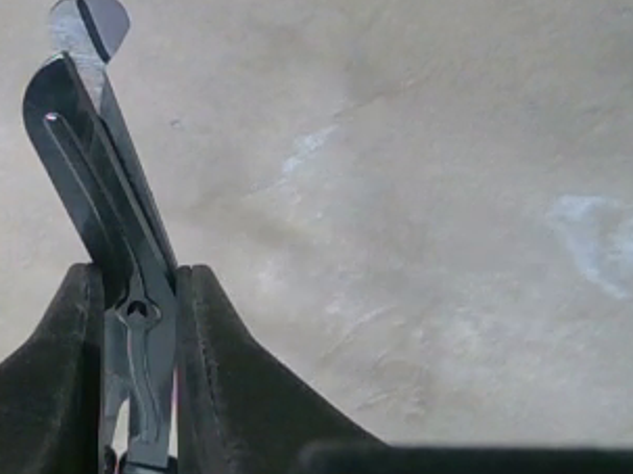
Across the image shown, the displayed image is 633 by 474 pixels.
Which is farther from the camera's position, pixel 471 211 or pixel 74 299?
pixel 471 211

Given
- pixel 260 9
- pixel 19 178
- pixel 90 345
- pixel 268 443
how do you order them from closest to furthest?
pixel 268 443 → pixel 90 345 → pixel 260 9 → pixel 19 178

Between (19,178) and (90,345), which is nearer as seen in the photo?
(90,345)

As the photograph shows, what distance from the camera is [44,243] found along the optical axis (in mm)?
265

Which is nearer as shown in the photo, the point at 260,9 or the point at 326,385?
the point at 260,9

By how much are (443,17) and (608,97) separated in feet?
0.149

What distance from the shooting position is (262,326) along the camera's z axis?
0.883ft

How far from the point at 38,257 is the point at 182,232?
4.6cm

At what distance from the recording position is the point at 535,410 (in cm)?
27.2

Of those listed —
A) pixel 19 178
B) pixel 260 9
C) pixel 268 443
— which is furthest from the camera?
pixel 19 178

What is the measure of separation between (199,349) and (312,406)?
0.064 feet

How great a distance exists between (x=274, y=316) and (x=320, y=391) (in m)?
0.027

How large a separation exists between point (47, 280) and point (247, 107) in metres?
0.082

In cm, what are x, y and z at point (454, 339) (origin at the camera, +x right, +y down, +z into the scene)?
(3.7, 2.8, 26.6)

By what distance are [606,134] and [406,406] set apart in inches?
3.69

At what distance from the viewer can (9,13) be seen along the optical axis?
0.791ft

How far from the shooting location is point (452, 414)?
0.275 meters

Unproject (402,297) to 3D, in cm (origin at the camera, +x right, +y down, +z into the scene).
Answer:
(2.2, 1.7, 26.3)

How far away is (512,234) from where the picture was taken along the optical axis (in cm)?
25.5

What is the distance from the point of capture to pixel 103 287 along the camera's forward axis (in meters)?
0.130

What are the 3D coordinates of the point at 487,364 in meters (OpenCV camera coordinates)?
(0.046, 0.035, 0.268)

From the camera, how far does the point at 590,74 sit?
23.9 centimetres

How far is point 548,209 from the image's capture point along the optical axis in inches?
9.93
